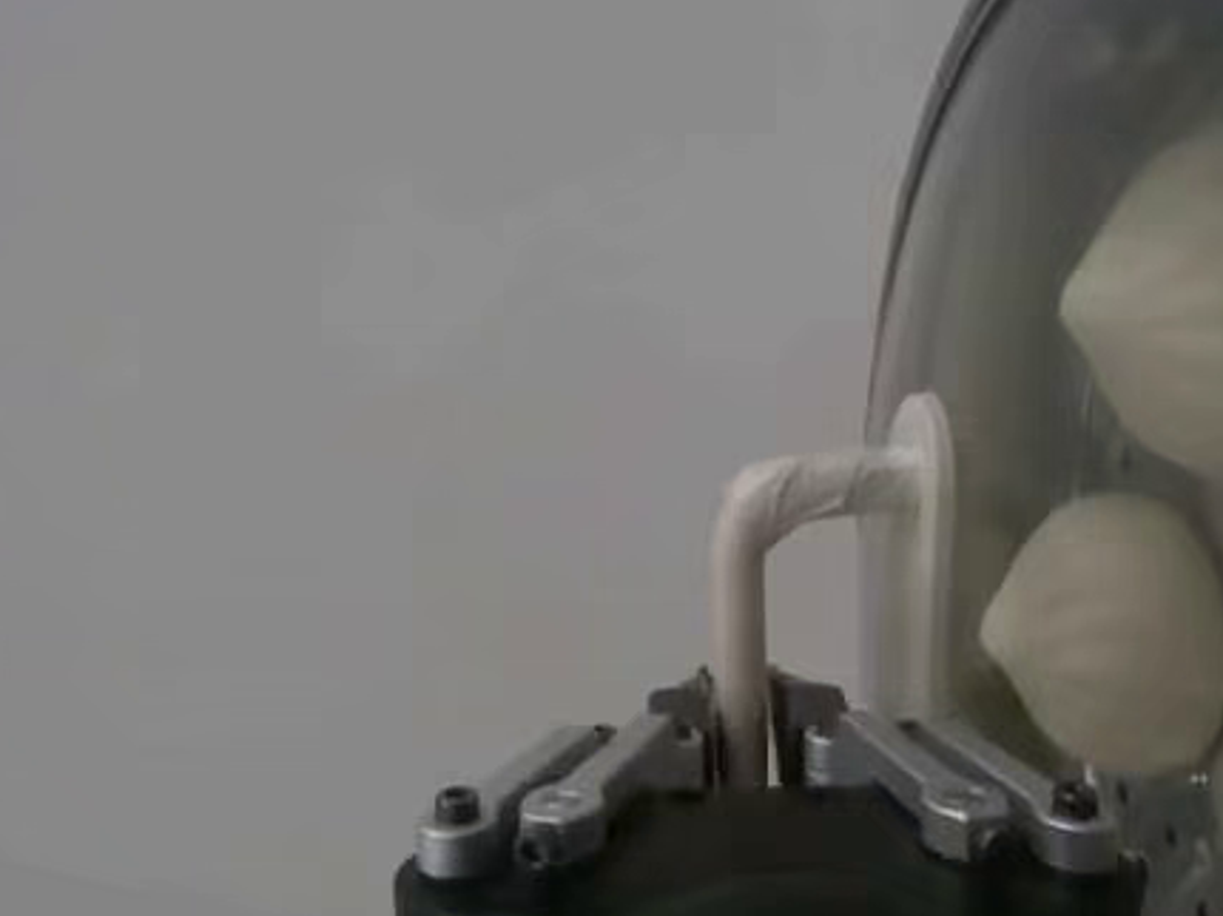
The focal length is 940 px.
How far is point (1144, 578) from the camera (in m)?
0.24
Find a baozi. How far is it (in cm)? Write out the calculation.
Location: (1104, 630)
Opposite edges: (1104, 496), (1104, 766)
Apparent span = 766 - 496 = 270 px
Actual span: about 7.5 cm
Depth = focal length * actual span / apparent span = 940 * 7.5 / 270 = 26.1 cm
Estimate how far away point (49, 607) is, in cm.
46.0
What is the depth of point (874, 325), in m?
0.50
